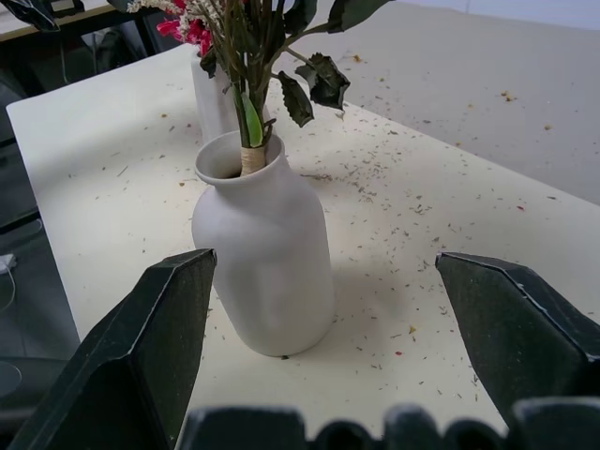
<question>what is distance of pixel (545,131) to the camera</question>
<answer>Close to 41.1 cm.</answer>
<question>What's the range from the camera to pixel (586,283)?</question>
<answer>Estimated at 26.6 cm.</answer>
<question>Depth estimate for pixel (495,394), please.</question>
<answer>About 7.7 cm from the camera.</answer>
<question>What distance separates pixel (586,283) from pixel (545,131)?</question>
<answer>I'd say 21.8 cm.</answer>
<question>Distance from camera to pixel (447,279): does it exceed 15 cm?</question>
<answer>no</answer>
